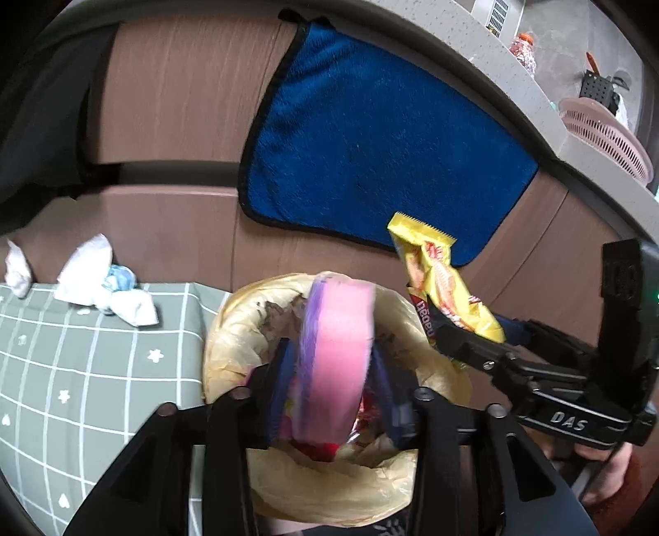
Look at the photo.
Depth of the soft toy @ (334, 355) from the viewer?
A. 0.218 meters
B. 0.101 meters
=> B. 0.101 meters
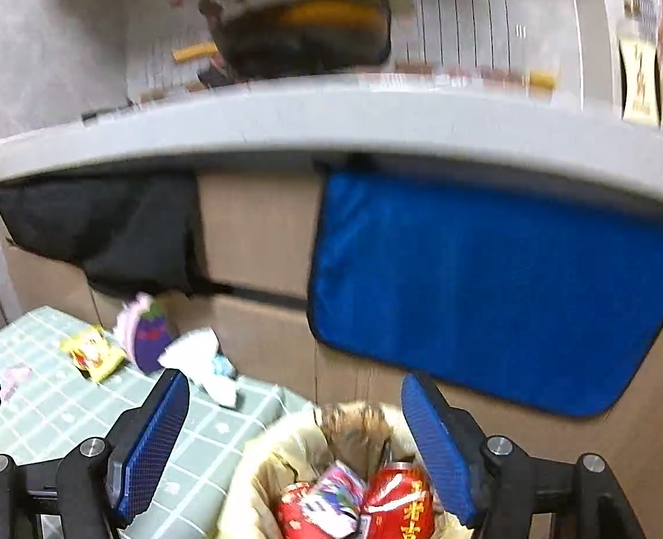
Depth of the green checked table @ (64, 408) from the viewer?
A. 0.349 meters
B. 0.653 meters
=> A. 0.349 meters
